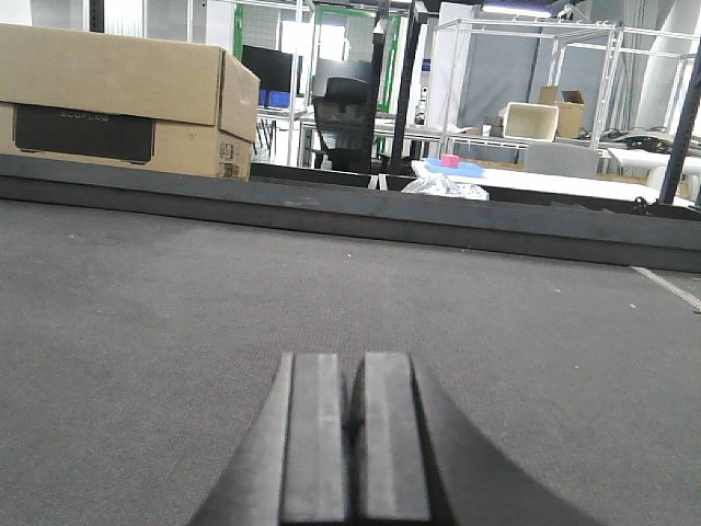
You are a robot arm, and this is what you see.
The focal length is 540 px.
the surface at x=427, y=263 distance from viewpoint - 31.5 inches
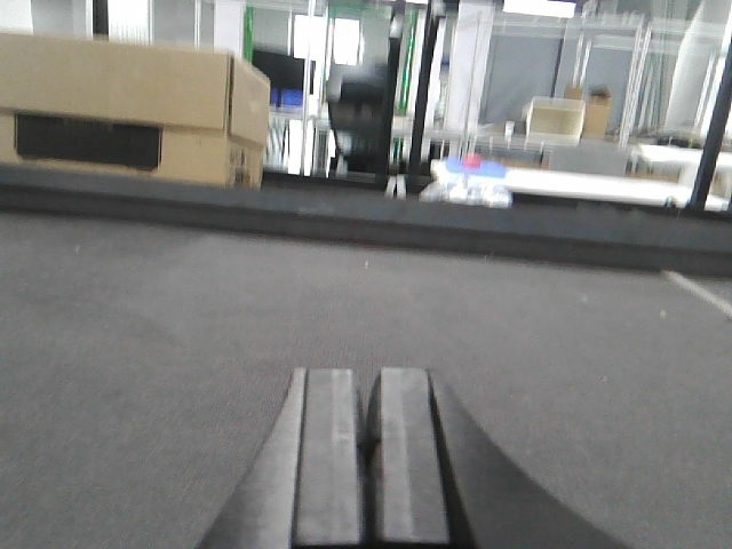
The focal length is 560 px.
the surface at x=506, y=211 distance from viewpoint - 36.4 inches
